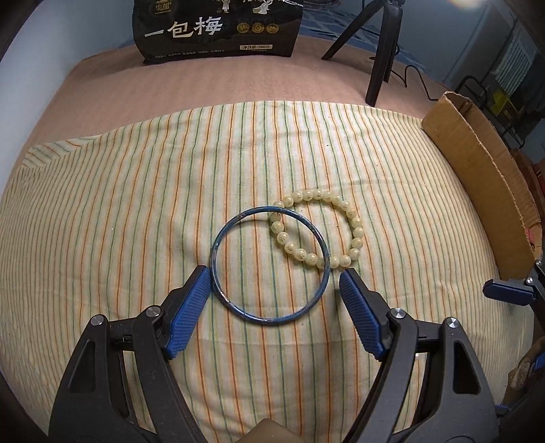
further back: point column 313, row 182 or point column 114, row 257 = Point column 313, row 182.
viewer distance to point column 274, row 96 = 193 millimetres.
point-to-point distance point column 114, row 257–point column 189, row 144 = 101 millimetres.
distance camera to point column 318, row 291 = 115 millimetres.
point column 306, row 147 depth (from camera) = 162 millimetres.
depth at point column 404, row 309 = 117 millimetres.
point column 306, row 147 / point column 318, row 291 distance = 110 millimetres.
